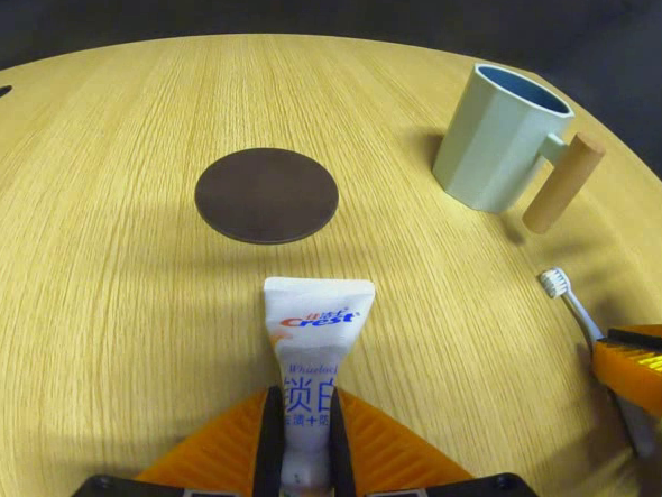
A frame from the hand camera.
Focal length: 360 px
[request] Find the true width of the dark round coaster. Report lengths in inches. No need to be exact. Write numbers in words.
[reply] four inches
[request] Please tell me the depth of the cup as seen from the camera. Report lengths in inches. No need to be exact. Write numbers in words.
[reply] seven inches
